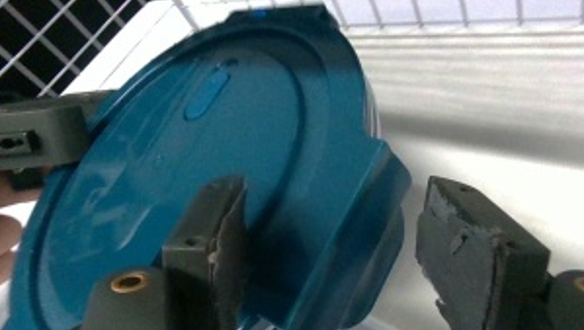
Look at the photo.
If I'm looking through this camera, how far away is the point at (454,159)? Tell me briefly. Roughly 0.175 m.
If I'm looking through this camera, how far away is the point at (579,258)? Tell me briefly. Roughly 0.130 m.
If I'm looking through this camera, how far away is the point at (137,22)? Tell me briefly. Roughly 0.522 m.
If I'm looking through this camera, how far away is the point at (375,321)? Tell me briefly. Roughly 0.158 m.
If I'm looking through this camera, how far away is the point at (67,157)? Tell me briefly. Roughly 0.180 m.
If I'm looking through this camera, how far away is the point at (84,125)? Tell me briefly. Roughly 0.189 m.
